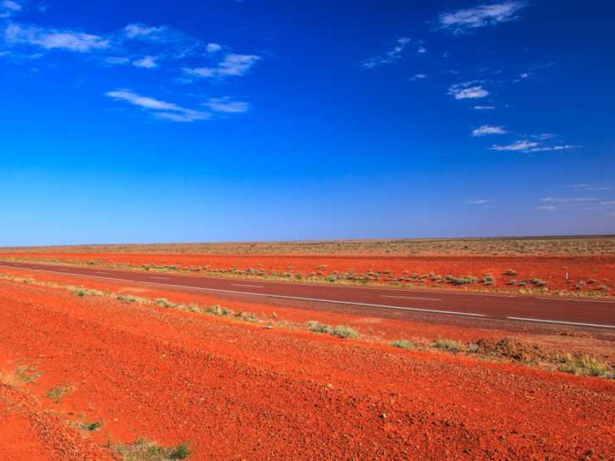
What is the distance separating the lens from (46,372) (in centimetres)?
907

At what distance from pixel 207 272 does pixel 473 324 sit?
107 ft

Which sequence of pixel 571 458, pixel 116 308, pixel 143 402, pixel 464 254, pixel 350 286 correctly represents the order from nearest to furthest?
pixel 571 458 < pixel 143 402 < pixel 116 308 < pixel 350 286 < pixel 464 254

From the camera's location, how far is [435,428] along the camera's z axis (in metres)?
5.69

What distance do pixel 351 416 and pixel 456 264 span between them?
116ft

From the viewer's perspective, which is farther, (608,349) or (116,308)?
(116,308)

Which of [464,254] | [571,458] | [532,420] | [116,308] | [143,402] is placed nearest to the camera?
[571,458]

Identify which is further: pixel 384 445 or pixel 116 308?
pixel 116 308

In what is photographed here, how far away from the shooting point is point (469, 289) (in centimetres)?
2794

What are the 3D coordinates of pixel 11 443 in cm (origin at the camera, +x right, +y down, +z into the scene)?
(-405, 292, 584)

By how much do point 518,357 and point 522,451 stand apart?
6.00 meters

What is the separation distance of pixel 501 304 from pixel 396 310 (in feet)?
18.6

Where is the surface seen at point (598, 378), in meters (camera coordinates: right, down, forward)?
(5.66, 2.88, 8.36)

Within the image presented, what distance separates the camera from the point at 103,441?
240 inches

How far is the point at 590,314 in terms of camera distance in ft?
57.5

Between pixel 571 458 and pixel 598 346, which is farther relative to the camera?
pixel 598 346

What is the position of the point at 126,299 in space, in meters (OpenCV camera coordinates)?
(-8.64, 3.32, 20.36)

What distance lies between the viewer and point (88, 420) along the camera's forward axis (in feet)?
22.3

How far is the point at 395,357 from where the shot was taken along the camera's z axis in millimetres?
9391

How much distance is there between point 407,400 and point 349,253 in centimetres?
6232

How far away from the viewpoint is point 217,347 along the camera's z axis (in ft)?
33.9

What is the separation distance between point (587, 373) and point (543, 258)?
35.5m

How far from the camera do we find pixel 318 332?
43.8ft
